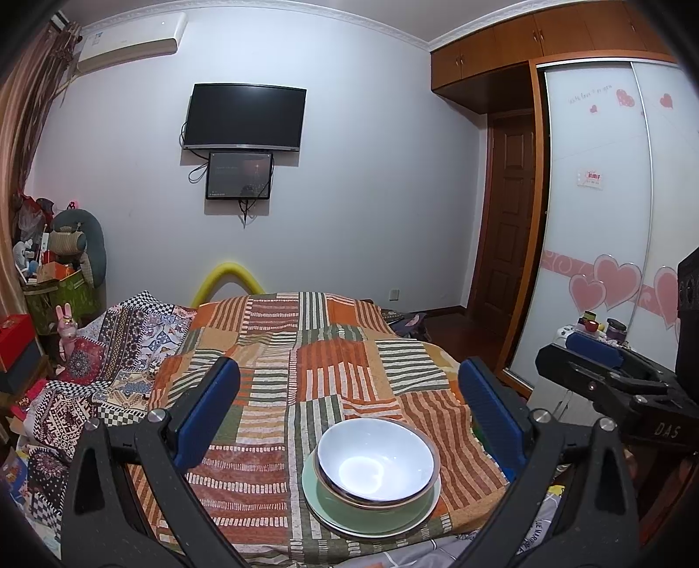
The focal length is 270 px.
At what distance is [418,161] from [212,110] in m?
1.55

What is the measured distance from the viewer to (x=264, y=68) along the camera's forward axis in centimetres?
128.4

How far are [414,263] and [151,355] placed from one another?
1976 mm

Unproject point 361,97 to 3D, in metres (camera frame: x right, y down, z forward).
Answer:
(0.083, -1.339, 1.614)

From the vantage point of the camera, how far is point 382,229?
1.99m

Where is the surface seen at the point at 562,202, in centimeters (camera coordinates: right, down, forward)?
(112.7, -42.7, 104.7)

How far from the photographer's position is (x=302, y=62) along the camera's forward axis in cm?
136.3

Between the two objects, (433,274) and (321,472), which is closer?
(321,472)

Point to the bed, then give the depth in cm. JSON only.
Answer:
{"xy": [306, 350], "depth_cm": 65.2}

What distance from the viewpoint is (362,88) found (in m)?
1.59

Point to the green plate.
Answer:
(333, 517)

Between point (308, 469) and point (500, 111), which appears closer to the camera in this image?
point (308, 469)

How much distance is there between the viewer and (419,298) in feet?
7.73

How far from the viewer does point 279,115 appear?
54.48 inches

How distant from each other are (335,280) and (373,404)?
1.50 m

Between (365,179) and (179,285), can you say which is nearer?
(179,285)

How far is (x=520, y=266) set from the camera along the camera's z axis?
6.211 feet

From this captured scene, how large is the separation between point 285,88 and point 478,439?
1892mm

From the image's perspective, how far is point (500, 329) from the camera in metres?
2.10
